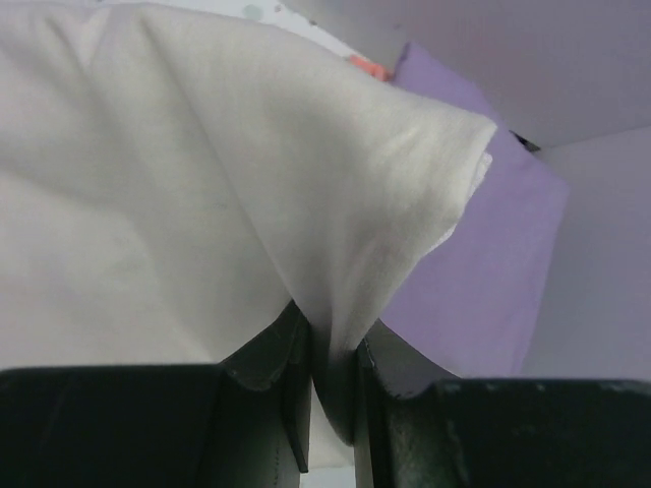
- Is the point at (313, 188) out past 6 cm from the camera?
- yes
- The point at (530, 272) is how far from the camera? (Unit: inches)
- 15.3 in
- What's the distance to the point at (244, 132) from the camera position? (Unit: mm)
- 151 mm
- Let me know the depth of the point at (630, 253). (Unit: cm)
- 40.6 cm
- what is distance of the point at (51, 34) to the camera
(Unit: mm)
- 172 mm
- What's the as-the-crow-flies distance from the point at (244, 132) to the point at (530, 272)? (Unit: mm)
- 336 mm
